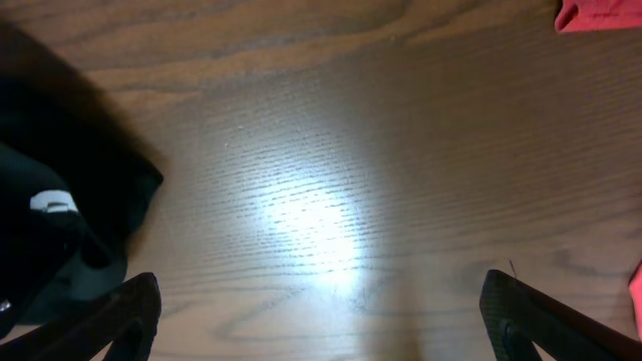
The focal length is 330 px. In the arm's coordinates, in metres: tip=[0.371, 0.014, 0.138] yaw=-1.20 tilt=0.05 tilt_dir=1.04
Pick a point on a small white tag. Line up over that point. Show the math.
Small white tag: at (52, 201)
Going straight down, the gripper lands at: (325, 147)
Offset right in the image ≈ -0.196 m
Offset up in the image ≈ -0.036 m
Image right, in the arm's axes = (cos(yaw), sin(yaw)) = (cos(-1.20), sin(-1.20)) = (0.362, -0.932)
Image up, in the arm's axes = (-sin(yaw), cos(yaw)) = (0.932, 0.362)
Move = offset right · image right + offset up · image up = -0.196 · (0.362, -0.932) + (-0.036) · (0.932, 0.362) = (-0.105, 0.170) m
Goal = tip + move = (0.371, 0.014) + (-0.105, 0.170) = (0.266, 0.184) m
Distance to move = √((-0.105)² + 0.170²) = 0.200 m
Lined up before moving (within 0.02 m)? 0.200 ≥ 0.02, so no
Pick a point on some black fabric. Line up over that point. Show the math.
Black fabric: at (63, 260)
Going straight down, the gripper lands at: (325, 147)
Offset right in the image ≈ -0.194 m
Offset up in the image ≈ -0.080 m
Image right, in the arm's axes = (cos(yaw), sin(yaw)) = (cos(-1.20), sin(-1.20)) = (0.362, -0.932)
Image up, in the arm's axes = (-sin(yaw), cos(yaw)) = (0.932, 0.362)
Move = offset right · image right + offset up · image up = -0.194 · (0.362, -0.932) + (-0.080) · (0.932, 0.362) = (-0.145, 0.152) m
Goal = tip + move = (0.371, 0.014) + (-0.145, 0.152) = (0.226, 0.166) m
Distance to move = √((-0.145)² + 0.152²) = 0.210 m
Lined up before moving (within 0.02 m)? 0.210 ≥ 0.02, so no
